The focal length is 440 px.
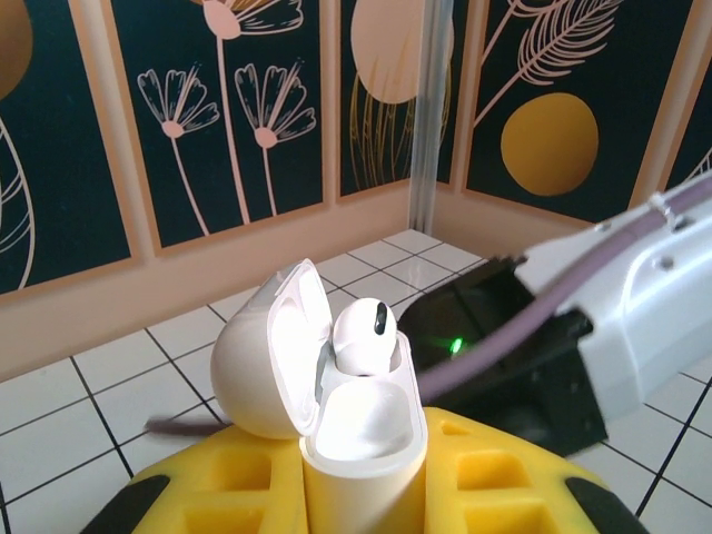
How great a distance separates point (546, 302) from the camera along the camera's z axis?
162 millimetres

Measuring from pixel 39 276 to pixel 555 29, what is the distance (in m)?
0.846

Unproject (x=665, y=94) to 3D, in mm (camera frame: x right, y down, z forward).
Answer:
(456, -257, 637)

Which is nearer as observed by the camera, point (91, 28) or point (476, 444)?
point (476, 444)

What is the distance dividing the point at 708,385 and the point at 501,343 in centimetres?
59.0

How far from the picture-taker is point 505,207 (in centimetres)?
88.1

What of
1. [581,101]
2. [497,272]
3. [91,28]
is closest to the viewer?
[497,272]

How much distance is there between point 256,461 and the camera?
0.071 meters

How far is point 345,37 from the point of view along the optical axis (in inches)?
28.98

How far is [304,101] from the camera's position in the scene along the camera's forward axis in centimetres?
72.5

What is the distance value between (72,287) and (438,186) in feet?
2.379

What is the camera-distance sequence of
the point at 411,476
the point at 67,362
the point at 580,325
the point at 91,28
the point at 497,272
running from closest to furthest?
the point at 411,476 → the point at 580,325 → the point at 497,272 → the point at 91,28 → the point at 67,362

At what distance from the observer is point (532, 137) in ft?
2.621

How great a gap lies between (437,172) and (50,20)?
2.366 feet

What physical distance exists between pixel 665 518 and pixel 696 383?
9.42 inches

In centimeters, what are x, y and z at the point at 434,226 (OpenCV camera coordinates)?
(18.8, -10.0, 102.6)

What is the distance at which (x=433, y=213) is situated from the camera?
3.340 feet

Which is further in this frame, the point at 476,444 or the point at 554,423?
the point at 554,423

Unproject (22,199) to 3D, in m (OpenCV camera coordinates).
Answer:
(-0.386, -0.081, 0.508)

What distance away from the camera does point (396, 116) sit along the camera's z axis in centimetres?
88.8

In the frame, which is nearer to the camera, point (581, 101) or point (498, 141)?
point (581, 101)

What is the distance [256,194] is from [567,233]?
56.2cm

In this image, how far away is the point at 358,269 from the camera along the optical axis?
2.723 ft
